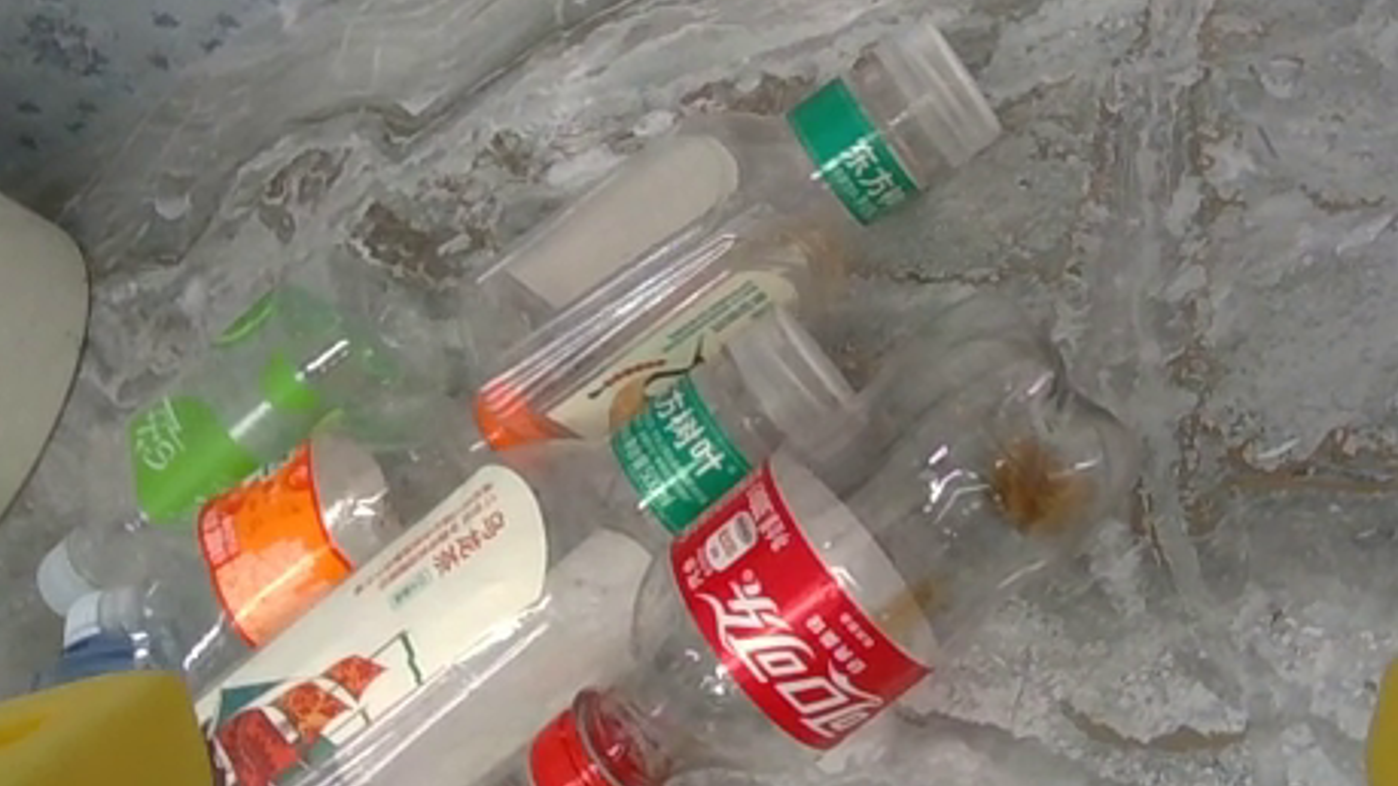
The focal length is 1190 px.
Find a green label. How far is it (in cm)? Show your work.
Location: (869, 178)
Edges: (811, 95), (889, 211)
Apparent size = sqrt((889 - 811)^2 + (211 - 95)^2) = 140 px
Physical size: about 3.8 cm
Distance from the camera = focal length * physical size / apparent size = 1190 * 3.8 / 140 = 32.3 cm
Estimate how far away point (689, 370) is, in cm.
31.5
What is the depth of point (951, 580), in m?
0.291
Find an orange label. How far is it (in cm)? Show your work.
Location: (272, 559)
Edges: (215, 585), (321, 520)
Apparent size = sqrt((321 - 215)^2 + (585 - 520)^2) = 124 px
Physical size: about 3.8 cm
Distance from the camera = focal length * physical size / apparent size = 1190 * 3.8 / 124 = 36.5 cm
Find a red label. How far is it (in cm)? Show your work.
Location: (787, 632)
Edges: (706, 518), (864, 719)
Apparent size = sqrt((864 - 706)^2 + (719 - 518)^2) = 256 px
Physical size: about 5.6 cm
Distance from the camera = focal length * physical size / apparent size = 1190 * 5.6 / 256 = 26.0 cm
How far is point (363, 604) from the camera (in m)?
0.303
